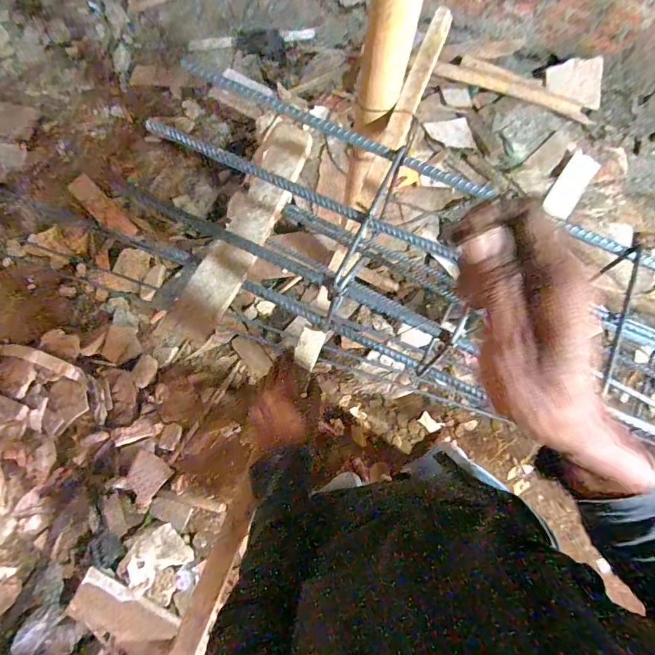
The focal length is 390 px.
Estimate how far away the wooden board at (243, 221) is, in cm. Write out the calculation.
Opposite edges: (298, 127), (186, 337)
Physical size ~ 35.5 cm
Size in the image = sqrt((298 - 186)**2 + (337 - 127)**2) = 238 px
Depth = focal length * physical size / size in the image = 390 * 35.5 / 238 = 58.2 cm
